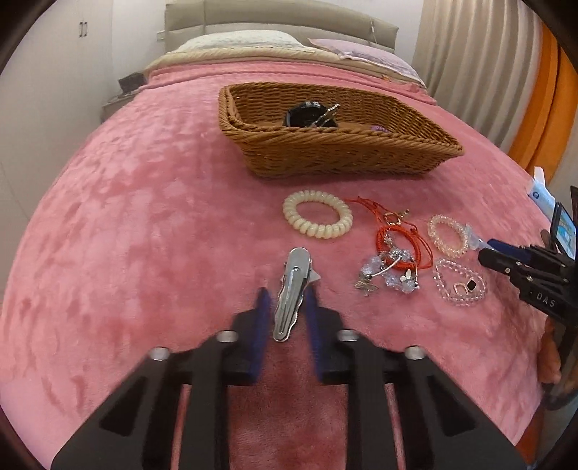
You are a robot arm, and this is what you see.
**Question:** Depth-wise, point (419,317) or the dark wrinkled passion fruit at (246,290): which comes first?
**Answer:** I can't find the dark wrinkled passion fruit in this picture.

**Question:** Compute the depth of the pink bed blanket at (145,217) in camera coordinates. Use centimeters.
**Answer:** 15.4cm

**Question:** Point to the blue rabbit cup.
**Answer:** This image doesn't seem to have a blue rabbit cup in it.

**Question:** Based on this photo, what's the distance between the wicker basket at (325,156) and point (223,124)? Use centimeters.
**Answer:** 8.9cm

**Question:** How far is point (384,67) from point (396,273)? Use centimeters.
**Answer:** 144.1cm

